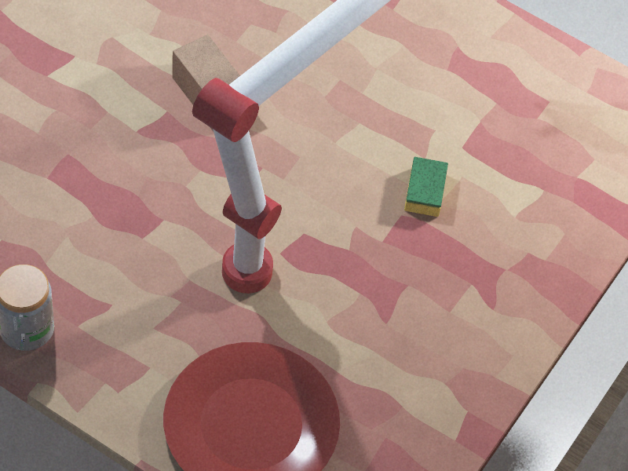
### How wide is the sponge at pixel (426, 186), for grasping purposes?
0.06 m.

### Please report the distance between the lens and the jar at pixel (25, 308).
2.76 m.

### How long would the sponge at pixel (426, 186) be if I held it up to a ruler?
0.09 m.

### Quick one: depth of the sponge at pixel (426, 186)?
3.03 m.

